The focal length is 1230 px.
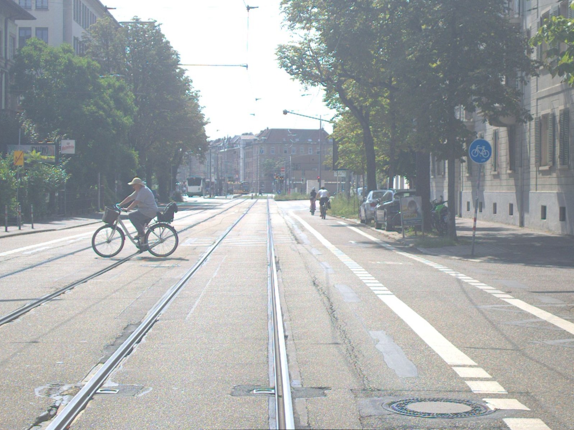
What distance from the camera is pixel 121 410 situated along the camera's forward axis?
8.54m

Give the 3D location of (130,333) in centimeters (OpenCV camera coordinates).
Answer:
(-163, 122, 1276)

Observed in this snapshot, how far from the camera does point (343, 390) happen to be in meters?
9.37

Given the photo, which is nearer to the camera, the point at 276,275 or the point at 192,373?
the point at 192,373

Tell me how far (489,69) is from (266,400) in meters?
25.8

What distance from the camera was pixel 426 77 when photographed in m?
33.5

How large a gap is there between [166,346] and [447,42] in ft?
71.2

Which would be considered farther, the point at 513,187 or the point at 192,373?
the point at 513,187

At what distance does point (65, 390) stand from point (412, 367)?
2988 millimetres

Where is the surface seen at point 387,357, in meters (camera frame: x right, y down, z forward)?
(0.90, 1.27, 11.03)

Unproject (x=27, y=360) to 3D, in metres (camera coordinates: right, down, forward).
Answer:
(-2.25, 1.25, 10.68)

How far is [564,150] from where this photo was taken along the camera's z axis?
3879cm

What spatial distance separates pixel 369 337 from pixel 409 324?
3.96ft

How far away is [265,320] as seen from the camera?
14113mm

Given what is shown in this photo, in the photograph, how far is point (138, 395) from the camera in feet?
30.1

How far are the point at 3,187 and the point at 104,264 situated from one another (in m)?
26.0

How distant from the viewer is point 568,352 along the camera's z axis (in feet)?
39.1

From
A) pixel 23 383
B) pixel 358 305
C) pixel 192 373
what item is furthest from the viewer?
pixel 358 305

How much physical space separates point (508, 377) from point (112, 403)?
3.29 meters

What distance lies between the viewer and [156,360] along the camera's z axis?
1082 cm

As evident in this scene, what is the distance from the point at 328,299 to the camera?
55.0 feet

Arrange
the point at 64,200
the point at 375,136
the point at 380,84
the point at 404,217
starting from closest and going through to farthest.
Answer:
the point at 380,84
the point at 404,217
the point at 375,136
the point at 64,200

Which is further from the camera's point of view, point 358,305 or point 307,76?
point 307,76
